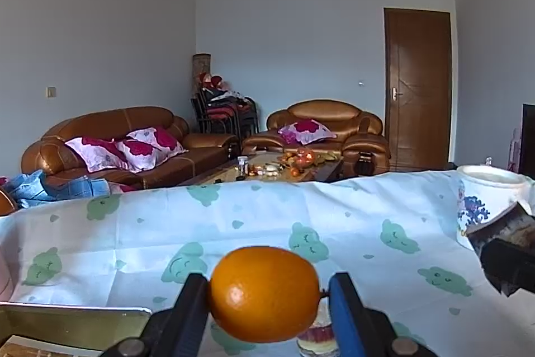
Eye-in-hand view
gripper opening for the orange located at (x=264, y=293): 0.038 metres
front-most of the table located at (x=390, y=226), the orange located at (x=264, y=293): the orange
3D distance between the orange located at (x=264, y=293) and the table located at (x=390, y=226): 0.367 metres
